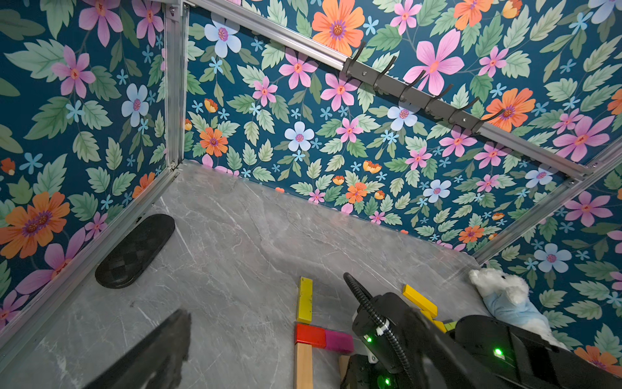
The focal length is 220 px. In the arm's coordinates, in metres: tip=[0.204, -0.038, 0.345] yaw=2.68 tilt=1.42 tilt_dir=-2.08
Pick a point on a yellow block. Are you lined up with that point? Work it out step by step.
Yellow block: pixel (305, 292)
Where the gripper would land if it went straight down: below the image
Error right in the image: about 0.128 m
Error up in the image: about 0.223 m
Image right, in the arm's axes = (cos(yaw), sin(yaw)) = (cos(2.68), sin(2.68)) = (-0.895, 0.445)
Image up, in the arm's axes = (-sin(yaw), cos(yaw)) = (-0.445, -0.895)
Move = error right * image right + error up * image up = 0.128 * (-0.895, 0.445) + 0.223 * (-0.445, -0.895) = (-0.214, -0.143) m
Target = tip + move = (0.204, -0.038) + (-0.214, -0.143) = (-0.010, -0.181) m
Length of the move = sqrt((-0.214)^2 + (-0.143)^2) = 0.257 m
Lined up (within 0.02 m)? 0.257 >= 0.02, so no
